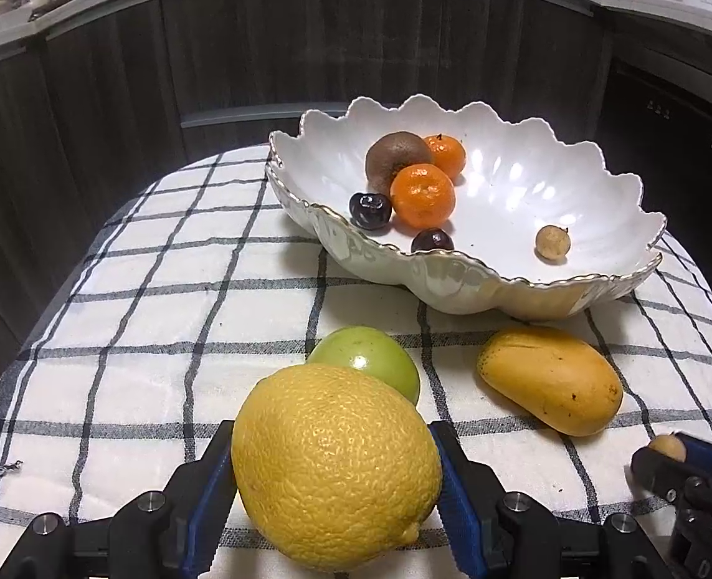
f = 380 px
Measured in 3D, the distance from the spot at pixel column 411, row 440 to the spot at pixel column 608, row 268 is 22cm.
The camera sees the spot at pixel column 411, row 440 at a depth of 8cm.
The range from the camera to the spot at pixel column 215, row 296 is 23cm.
The distance from the camera to the spot at pixel column 430, row 445 comes out to 9cm.
The distance between the lens and the spot at pixel column 519, row 259 is 25cm.
Between the spot at pixel column 93, row 260 and the spot at pixel column 608, row 268, the one more in the foreground is the spot at pixel column 608, row 268.
In camera coordinates, the spot at pixel column 310, row 253 has a depth of 26cm.
